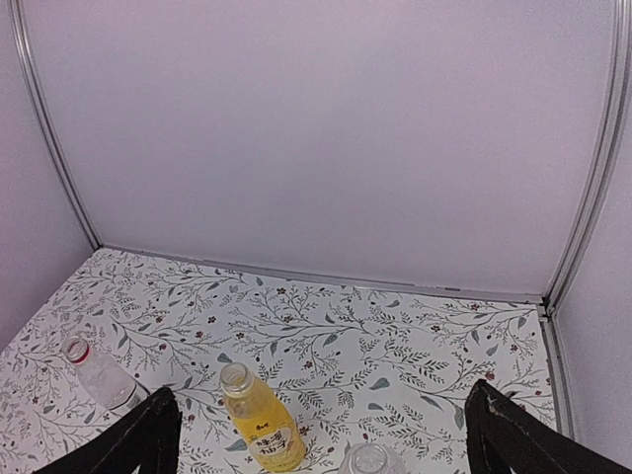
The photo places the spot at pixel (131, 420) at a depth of 7 cm.
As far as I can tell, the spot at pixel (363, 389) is 46 cm from the camera.
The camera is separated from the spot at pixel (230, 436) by 41 cm.
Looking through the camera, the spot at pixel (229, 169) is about 60 cm away.
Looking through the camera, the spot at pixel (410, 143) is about 49 cm away.
